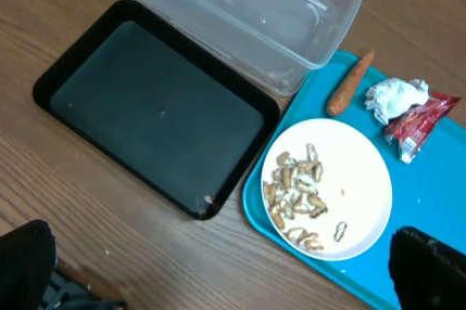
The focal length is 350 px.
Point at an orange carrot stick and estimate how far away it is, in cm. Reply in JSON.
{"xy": [337, 105], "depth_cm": 50.1}
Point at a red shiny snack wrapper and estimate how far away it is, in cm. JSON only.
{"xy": [410, 129], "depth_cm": 51.1}
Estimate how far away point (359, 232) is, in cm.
47.2
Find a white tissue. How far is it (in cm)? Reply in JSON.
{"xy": [394, 93], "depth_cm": 50.9}
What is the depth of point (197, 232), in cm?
44.1
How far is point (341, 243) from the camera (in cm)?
46.5
